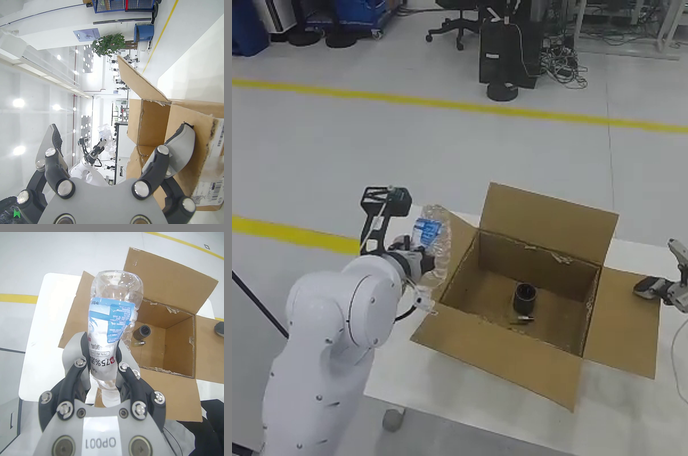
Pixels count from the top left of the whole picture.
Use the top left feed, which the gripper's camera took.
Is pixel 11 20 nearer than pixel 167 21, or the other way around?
pixel 167 21

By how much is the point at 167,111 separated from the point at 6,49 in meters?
3.796

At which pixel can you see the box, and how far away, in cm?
(153, 122), 45.7 cm

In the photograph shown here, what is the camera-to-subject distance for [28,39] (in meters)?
2.536

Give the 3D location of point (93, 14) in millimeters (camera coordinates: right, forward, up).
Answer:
(-407, 2120, 2119)

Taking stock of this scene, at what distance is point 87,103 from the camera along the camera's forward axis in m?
5.974

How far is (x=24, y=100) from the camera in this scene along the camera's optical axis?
3362 millimetres

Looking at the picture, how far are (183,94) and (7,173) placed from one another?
15.276 feet

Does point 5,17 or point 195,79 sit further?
point 5,17

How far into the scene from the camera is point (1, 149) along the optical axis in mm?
2676

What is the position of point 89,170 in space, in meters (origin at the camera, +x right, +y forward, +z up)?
(-0.119, 0.544, -0.317)

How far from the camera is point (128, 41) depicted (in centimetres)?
266.0

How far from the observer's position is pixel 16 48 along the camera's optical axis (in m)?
2.483

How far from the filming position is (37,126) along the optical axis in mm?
3791

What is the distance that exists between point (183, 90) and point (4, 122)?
4280 mm

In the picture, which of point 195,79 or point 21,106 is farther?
point 21,106

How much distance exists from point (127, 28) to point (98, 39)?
2.431ft

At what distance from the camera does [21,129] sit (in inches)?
127.96
